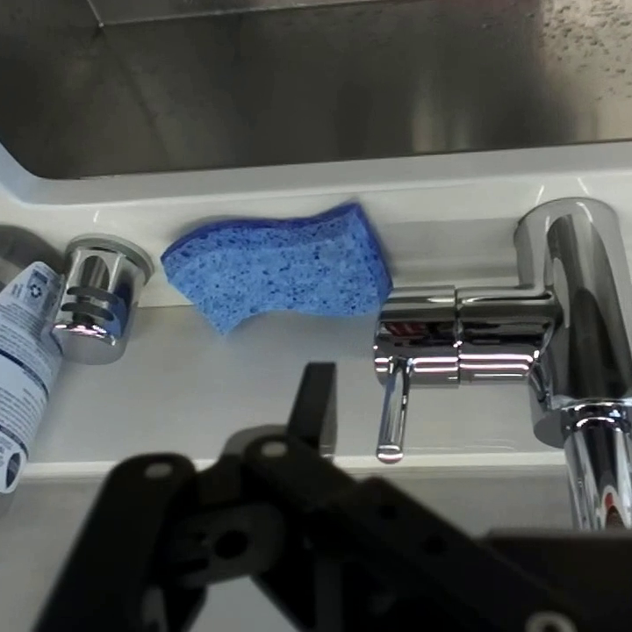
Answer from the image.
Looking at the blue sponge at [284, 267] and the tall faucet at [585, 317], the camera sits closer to the tall faucet.
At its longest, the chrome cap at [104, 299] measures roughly 0.069 meters.
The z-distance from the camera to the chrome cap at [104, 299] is 0.334 meters.
